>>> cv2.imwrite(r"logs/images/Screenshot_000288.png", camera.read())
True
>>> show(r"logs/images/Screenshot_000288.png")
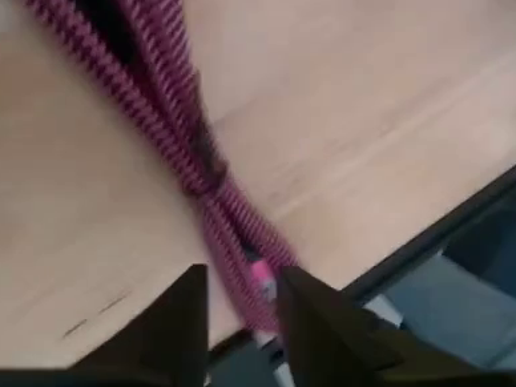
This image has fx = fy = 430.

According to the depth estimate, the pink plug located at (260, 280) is fifteen centimetres from the camera.
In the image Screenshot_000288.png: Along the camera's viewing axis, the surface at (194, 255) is fourteen centimetres out.
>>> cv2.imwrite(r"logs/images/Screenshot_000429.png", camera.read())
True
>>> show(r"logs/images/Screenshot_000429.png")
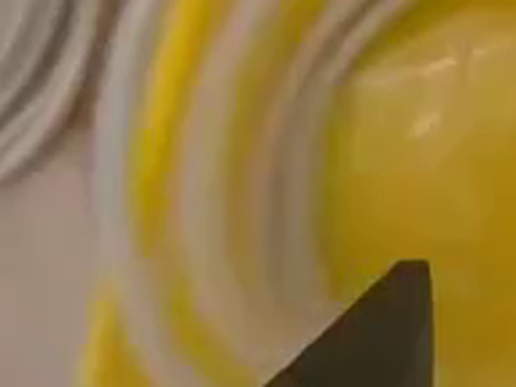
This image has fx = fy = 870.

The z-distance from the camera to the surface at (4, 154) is twenty-seven centimetres.
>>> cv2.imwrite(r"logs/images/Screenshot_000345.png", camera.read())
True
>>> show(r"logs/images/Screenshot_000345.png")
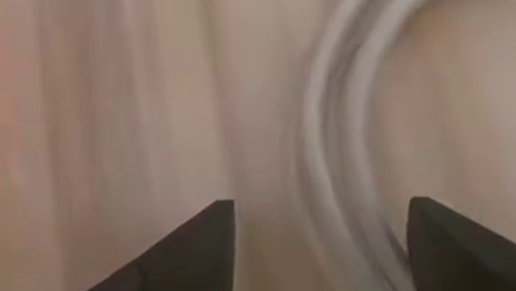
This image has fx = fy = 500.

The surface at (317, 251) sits thirteen centimetres from the camera.
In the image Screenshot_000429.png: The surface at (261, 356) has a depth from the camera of twenty-one centimetres.
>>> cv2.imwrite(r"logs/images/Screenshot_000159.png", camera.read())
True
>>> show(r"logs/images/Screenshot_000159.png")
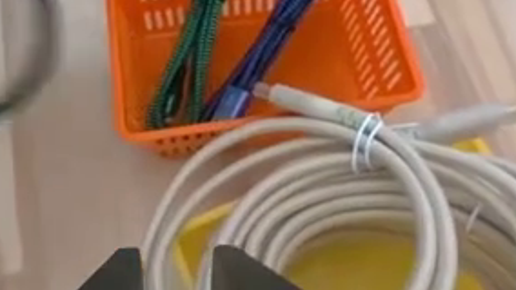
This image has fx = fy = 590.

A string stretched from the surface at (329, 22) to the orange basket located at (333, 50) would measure two centimetres.
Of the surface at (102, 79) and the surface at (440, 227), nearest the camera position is the surface at (440, 227).
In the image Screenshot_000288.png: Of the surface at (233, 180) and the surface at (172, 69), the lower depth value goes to the surface at (172, 69).
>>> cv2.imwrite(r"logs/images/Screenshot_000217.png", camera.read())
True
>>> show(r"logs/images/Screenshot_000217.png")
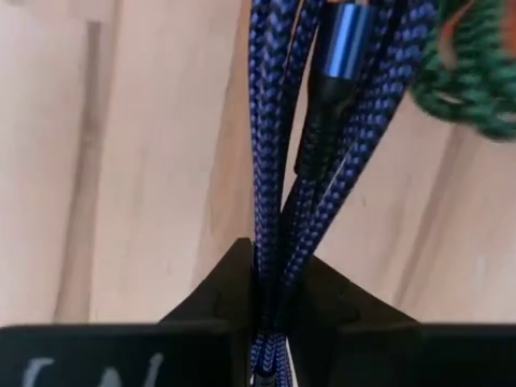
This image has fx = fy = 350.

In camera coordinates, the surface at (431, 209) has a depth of fifteen centimetres.
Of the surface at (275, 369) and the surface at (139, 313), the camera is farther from the surface at (139, 313).
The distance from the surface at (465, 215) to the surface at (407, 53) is twelve centimetres.
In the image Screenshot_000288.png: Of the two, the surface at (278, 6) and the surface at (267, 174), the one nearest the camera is the surface at (278, 6).
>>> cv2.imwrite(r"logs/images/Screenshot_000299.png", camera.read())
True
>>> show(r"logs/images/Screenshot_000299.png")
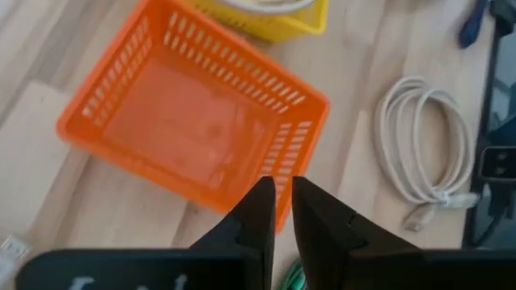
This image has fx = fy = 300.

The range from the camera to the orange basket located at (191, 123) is twenty-four centimetres.
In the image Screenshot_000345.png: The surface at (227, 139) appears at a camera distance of fourteen centimetres.
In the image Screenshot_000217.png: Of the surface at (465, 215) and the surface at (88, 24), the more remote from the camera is the surface at (465, 215).
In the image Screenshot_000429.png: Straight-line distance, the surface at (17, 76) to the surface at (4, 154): two centimetres.
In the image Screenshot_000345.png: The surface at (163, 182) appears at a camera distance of fourteen centimetres.
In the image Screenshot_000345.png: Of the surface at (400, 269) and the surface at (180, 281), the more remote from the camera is the surface at (400, 269).
